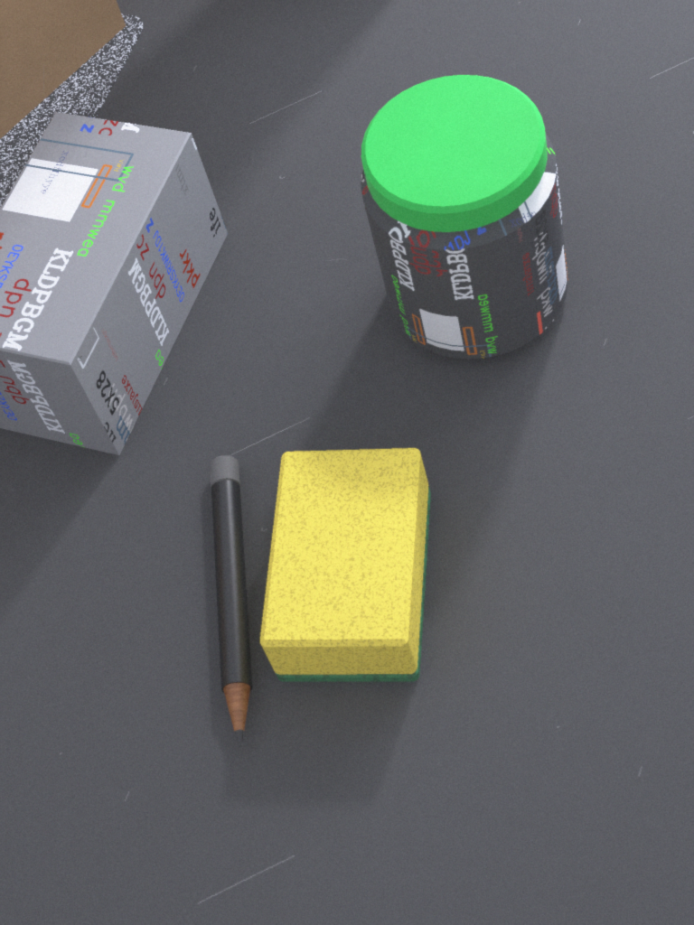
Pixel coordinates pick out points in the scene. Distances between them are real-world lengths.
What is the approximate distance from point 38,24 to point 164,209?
0.17 metres

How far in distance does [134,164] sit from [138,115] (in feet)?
0.41

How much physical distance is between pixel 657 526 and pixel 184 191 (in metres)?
0.25

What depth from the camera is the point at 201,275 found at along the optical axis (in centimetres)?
76.2

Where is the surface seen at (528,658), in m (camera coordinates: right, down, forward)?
(0.070, 0.076, 0.637)

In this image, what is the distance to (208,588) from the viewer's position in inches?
26.72

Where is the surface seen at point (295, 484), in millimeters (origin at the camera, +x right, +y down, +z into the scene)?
(-20, 9, 657)

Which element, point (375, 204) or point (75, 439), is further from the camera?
point (75, 439)

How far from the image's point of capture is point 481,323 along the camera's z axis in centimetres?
68.8

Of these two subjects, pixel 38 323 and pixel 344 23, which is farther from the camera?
pixel 344 23

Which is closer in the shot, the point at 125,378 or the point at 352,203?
the point at 125,378

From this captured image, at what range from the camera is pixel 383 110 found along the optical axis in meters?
0.67

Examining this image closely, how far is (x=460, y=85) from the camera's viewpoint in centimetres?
66.7

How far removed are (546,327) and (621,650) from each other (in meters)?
0.15

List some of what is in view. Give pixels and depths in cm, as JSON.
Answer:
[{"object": "marker", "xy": [231, 590], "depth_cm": 66.2}, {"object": "box", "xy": [98, 275], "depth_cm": 68.7}]

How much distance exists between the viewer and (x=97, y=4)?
84.6 centimetres

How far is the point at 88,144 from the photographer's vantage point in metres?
0.73

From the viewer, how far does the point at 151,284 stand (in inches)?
28.21
